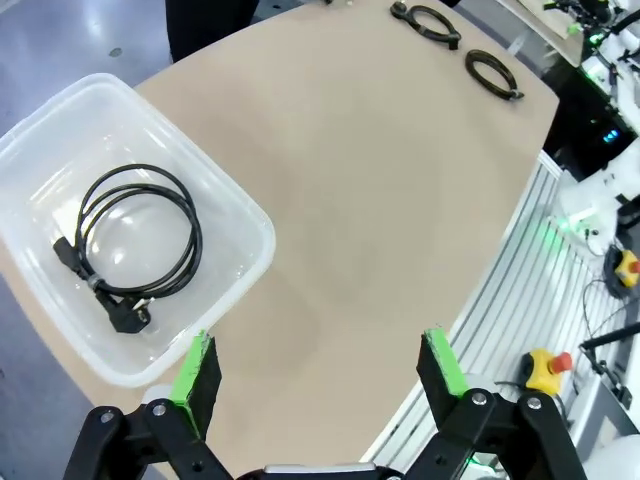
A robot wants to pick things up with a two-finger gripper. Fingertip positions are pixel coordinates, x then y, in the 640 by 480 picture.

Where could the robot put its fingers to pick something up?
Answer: [[68, 214], [105, 244]]

